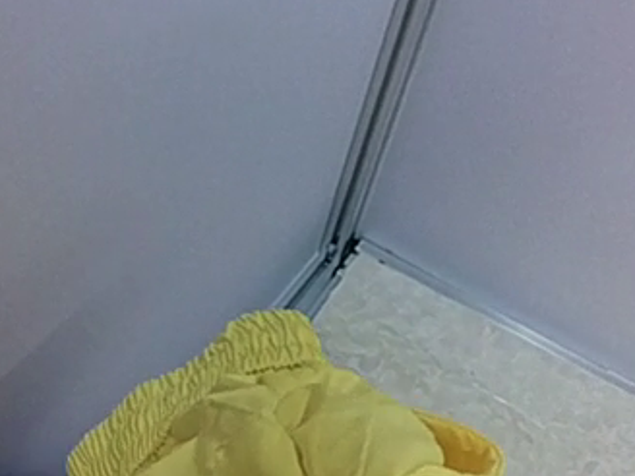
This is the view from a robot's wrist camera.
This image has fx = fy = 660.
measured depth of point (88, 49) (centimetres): 25.5
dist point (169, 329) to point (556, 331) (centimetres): 45.7
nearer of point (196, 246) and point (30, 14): point (30, 14)
